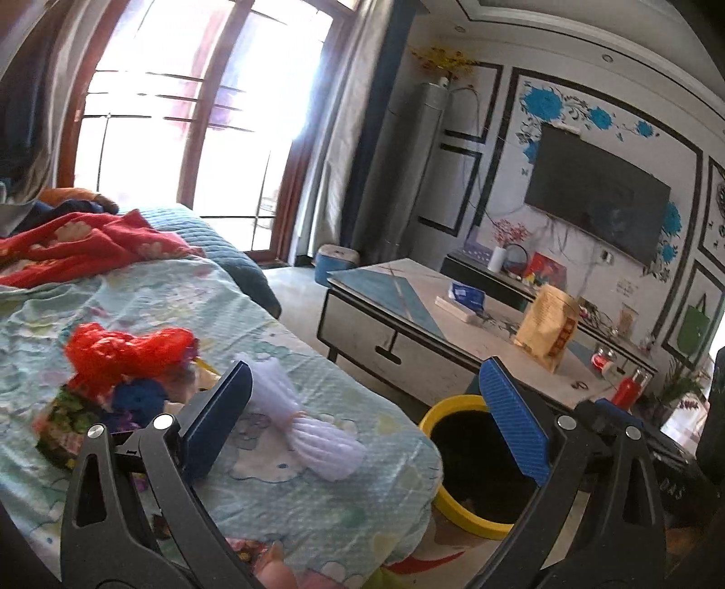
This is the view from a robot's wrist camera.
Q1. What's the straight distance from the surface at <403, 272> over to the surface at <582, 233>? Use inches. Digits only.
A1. 64

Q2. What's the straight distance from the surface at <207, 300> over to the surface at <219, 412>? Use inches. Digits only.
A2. 14

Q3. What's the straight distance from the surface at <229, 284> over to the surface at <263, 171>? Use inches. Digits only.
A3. 64

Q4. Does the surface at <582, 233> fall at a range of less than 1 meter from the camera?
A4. No

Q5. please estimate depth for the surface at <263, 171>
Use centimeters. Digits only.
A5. 177

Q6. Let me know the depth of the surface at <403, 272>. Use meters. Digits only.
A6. 1.28

